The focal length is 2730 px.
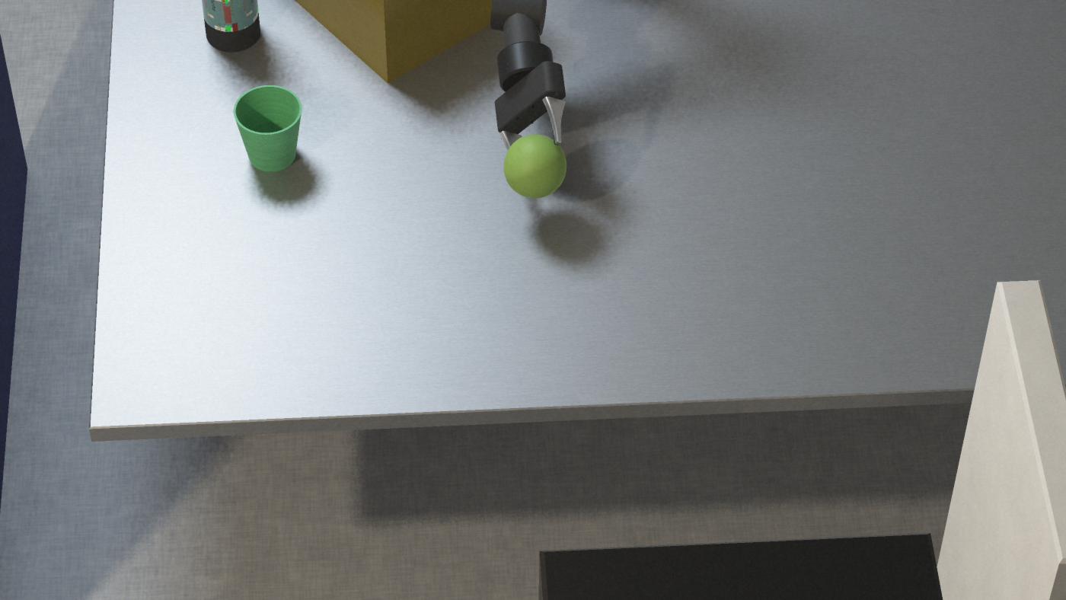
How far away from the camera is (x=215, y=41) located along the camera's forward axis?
3.785 m

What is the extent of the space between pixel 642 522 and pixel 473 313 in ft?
2.215

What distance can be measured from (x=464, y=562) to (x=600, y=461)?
0.272 meters

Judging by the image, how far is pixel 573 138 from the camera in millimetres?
3691

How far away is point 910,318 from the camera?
3493mm

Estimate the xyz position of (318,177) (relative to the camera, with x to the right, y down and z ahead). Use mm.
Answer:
(-286, -163, 3643)

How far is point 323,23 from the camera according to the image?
382.0cm

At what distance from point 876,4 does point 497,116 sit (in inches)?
23.96

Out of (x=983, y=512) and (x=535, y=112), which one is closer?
(x=983, y=512)

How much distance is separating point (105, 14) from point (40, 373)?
789 mm

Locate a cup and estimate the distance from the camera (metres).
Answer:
(269, 126), 3.672 metres

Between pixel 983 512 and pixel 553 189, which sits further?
pixel 553 189

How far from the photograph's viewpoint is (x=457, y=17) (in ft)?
12.366

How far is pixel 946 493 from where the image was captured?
13.387 ft

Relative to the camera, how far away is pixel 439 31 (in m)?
3.762

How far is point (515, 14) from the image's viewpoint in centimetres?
362.6

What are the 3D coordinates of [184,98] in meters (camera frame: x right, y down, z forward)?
(-0.476, -0.275, 3.735)
